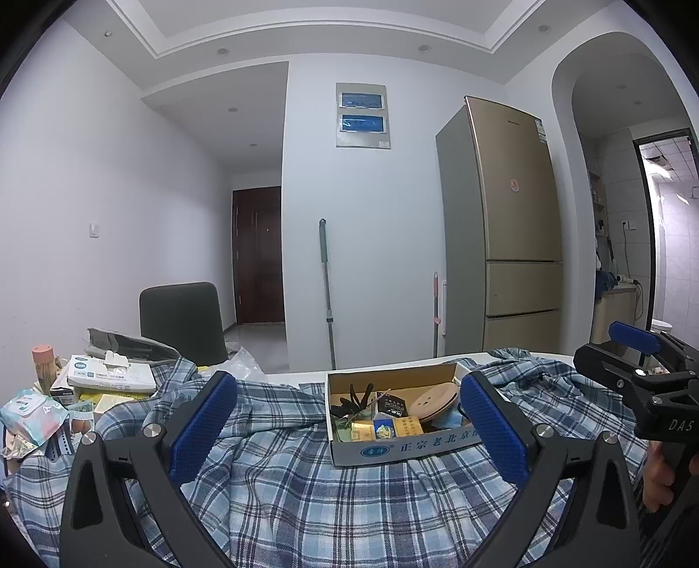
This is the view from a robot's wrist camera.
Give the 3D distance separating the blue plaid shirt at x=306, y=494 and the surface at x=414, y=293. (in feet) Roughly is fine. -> 5ft
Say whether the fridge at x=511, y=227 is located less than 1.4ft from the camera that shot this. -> no
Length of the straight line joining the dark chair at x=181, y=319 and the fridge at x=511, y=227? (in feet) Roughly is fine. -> 5ft
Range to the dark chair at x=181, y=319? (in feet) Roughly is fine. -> 3ft
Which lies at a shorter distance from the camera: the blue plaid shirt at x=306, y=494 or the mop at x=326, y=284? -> the blue plaid shirt
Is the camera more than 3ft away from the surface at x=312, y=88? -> yes
